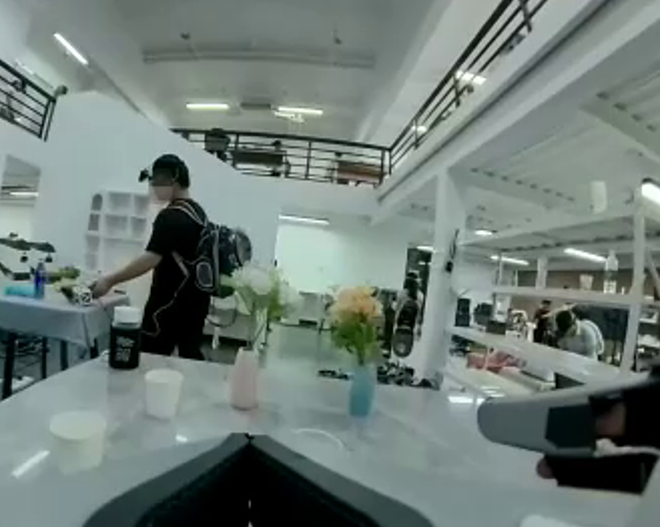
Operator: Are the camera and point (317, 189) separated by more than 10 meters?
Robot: No
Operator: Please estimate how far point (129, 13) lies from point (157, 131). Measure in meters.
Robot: 3.02 meters
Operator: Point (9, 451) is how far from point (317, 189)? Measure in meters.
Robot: 5.74 meters
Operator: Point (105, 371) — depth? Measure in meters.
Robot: 0.57 meters
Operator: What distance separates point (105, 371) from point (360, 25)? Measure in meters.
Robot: 6.47 meters
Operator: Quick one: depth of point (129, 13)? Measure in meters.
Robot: 3.94 meters
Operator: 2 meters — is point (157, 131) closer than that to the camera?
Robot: No
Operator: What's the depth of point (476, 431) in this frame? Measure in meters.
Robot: 0.65 meters
